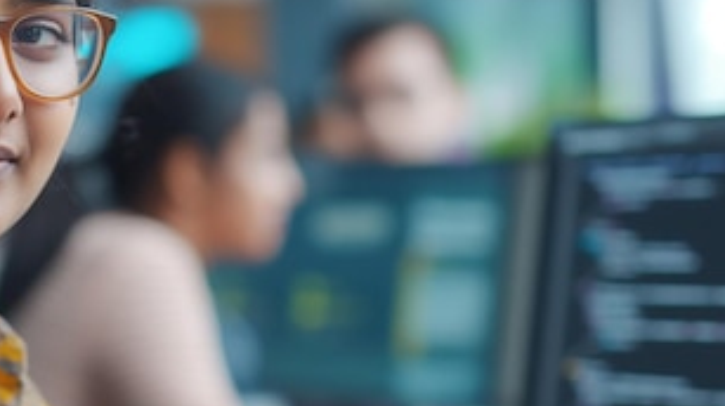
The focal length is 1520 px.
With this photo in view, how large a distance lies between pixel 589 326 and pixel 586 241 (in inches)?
3.6

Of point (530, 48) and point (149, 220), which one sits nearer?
point (149, 220)

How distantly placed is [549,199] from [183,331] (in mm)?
737

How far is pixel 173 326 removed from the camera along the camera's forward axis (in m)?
2.20

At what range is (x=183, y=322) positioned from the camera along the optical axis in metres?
2.21

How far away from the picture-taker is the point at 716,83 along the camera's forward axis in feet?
15.9

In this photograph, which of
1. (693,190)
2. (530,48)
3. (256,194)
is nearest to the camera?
(693,190)

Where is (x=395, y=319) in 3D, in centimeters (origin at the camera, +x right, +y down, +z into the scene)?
(6, 20, 255)

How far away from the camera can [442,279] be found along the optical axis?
252 cm

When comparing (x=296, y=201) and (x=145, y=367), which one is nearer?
(x=145, y=367)

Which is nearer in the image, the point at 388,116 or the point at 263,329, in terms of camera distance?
the point at 263,329

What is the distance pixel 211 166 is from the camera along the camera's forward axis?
2.51 metres

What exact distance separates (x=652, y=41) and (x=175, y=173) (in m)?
3.87

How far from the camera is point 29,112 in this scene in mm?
1090

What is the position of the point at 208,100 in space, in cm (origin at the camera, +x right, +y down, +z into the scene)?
(-26, -17, 252)

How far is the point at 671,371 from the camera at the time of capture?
154cm

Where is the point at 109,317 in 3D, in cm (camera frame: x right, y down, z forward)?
(-37, 17, 220)

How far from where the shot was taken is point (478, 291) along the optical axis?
2494mm

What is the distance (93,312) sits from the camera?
2.21 m

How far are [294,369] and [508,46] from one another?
4209 mm

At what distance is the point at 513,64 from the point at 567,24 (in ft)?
0.94

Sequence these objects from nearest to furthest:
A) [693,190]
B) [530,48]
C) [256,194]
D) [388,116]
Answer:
1. [693,190]
2. [256,194]
3. [388,116]
4. [530,48]

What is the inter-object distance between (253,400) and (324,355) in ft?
2.00
